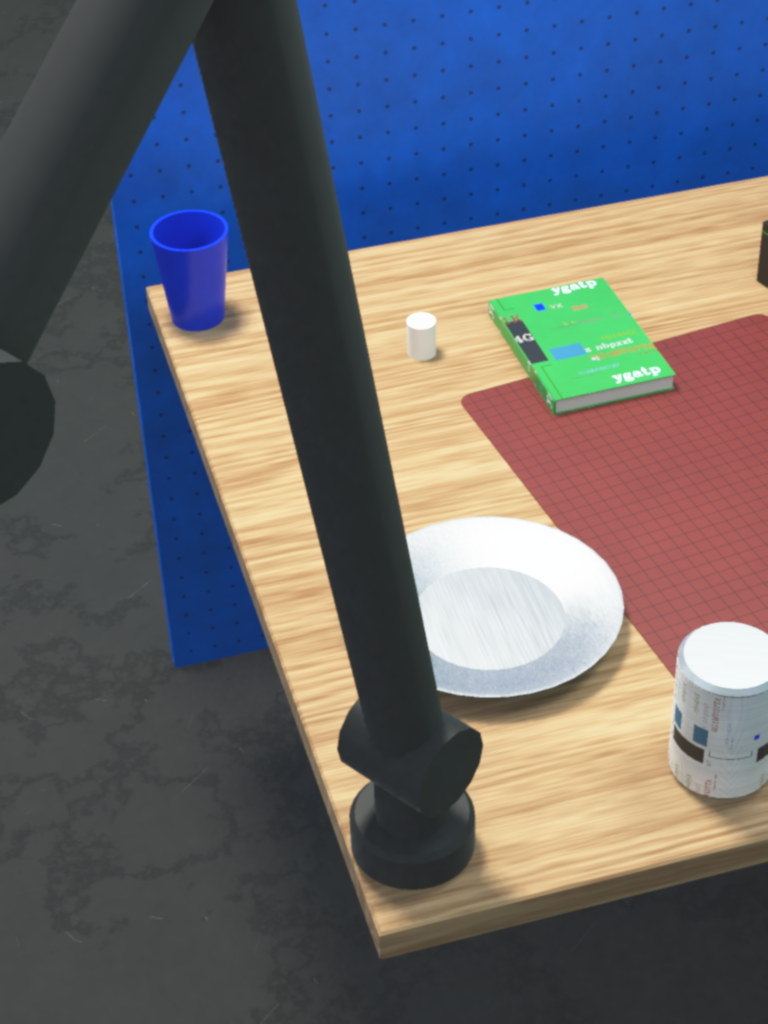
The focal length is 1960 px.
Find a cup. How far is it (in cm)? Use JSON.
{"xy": [192, 266], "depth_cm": 181.5}
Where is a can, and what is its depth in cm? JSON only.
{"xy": [721, 711], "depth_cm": 133.7}
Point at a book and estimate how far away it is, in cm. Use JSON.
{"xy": [580, 345], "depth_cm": 180.5}
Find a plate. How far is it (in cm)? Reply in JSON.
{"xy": [511, 604], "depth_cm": 155.4}
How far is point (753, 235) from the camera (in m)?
1.976
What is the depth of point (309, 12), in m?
1.920
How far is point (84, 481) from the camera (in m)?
2.695
